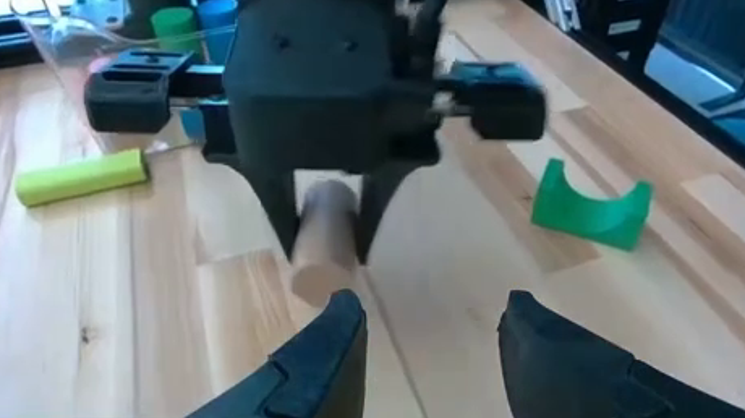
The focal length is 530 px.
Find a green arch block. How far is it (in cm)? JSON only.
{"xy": [601, 221], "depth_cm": 30.7}
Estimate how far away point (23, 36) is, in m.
0.465
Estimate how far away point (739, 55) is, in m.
1.990
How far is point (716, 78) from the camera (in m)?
2.078
